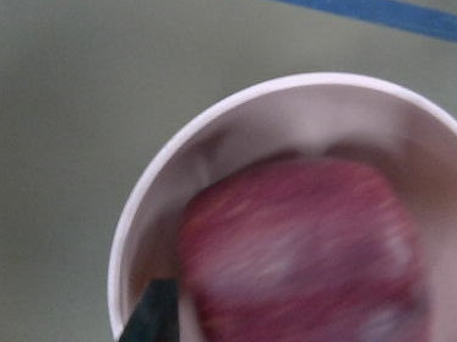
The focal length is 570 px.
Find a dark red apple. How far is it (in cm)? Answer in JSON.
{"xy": [304, 270], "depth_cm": 15.8}
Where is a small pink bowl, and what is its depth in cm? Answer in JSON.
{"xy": [348, 115], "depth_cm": 18.3}
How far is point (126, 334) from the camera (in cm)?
11.8
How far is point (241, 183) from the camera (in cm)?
17.3
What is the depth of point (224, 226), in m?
0.163
